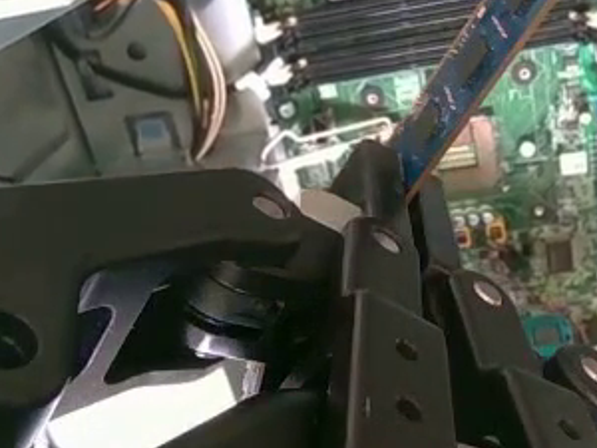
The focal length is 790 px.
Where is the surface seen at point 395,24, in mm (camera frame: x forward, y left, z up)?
(361, -45, 92)

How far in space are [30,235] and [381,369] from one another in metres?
0.041

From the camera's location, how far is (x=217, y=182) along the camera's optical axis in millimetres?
111

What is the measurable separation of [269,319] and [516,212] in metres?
0.315

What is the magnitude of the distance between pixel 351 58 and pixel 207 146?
3.30 inches

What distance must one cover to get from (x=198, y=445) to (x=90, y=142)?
1.226ft

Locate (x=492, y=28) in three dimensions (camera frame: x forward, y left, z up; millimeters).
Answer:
(138, -35, 35)

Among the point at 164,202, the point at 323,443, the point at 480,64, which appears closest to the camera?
the point at 323,443

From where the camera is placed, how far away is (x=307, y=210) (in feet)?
0.430

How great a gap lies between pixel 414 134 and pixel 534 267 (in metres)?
0.290

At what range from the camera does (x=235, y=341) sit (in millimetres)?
112

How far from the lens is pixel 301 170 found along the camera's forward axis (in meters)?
0.405

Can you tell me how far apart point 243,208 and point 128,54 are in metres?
0.316

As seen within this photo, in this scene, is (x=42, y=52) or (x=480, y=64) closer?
(x=480, y=64)

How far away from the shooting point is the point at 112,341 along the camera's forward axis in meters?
0.099

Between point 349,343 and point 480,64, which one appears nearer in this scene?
point 349,343

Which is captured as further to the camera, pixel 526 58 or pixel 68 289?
pixel 526 58

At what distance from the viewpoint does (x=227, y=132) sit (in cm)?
41.1

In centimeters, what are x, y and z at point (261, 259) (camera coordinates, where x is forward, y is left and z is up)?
(10.8, 0.5, -0.5)

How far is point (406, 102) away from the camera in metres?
0.384

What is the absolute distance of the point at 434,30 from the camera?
36.0 centimetres

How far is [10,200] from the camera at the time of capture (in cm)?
8.9

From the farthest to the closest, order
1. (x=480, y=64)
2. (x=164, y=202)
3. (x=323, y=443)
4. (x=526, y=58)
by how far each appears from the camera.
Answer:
(x=526, y=58) > (x=480, y=64) > (x=164, y=202) > (x=323, y=443)
